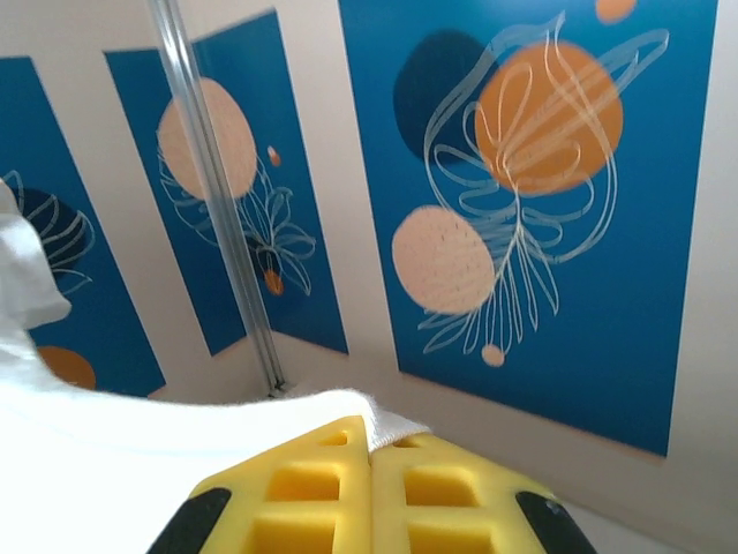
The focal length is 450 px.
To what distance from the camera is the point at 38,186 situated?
0.709 meters

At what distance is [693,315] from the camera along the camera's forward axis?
0.473 m

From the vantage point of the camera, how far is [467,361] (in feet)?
2.308

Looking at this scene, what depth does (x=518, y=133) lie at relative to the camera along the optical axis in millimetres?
517

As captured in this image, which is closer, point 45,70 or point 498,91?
point 498,91

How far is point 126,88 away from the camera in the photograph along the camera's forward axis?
792mm

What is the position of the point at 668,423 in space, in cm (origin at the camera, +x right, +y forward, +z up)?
(36.0, 53.6, -17.4)

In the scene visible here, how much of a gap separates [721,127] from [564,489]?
530mm

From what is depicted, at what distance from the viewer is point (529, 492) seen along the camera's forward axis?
2.48 inches

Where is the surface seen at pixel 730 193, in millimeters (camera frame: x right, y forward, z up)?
(335, 414, 77)

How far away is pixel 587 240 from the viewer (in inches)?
20.22

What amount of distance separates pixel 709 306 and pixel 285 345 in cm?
80.3

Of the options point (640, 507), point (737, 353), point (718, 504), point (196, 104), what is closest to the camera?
point (737, 353)

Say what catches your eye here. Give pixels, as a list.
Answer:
- cloth (173, 462)

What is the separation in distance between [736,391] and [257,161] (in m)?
0.774

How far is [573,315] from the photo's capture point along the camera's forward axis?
1.836 feet

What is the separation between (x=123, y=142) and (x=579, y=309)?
78.5cm

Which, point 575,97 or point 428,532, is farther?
point 575,97
